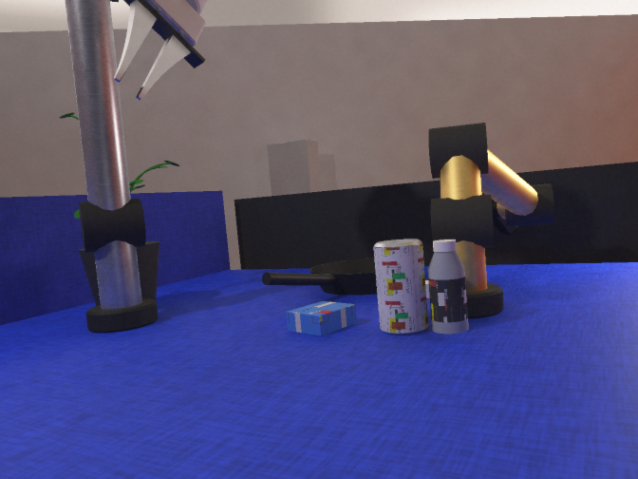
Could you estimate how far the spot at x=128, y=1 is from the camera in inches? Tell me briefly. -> Approximately 23.6 in.
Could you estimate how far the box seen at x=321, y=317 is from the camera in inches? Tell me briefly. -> Approximately 27.7 in.
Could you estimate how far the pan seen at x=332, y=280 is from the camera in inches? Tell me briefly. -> Approximately 38.1 in.
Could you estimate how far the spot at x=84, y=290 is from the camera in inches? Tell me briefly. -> Approximately 46.2 in.
